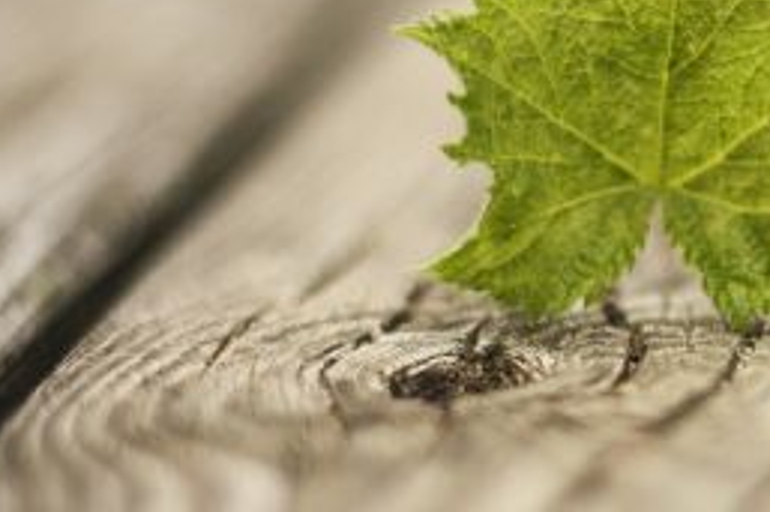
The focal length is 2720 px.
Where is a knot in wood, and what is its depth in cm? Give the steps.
Position in the image: (465, 372)
Opposite edges: (387, 384), (543, 360)
Apparent size = √((543 - 387)² + (384 - 360)²) = 158 px
Real size ≈ 1.6 cm
Distance = focal length · real size / apparent size = 2720 · 1.6 / 158 = 27.5 cm
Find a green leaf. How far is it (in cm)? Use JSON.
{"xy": [681, 100], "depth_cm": 28.8}
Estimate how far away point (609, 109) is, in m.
0.29
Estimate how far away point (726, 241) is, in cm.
28.9
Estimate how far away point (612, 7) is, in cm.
28.5
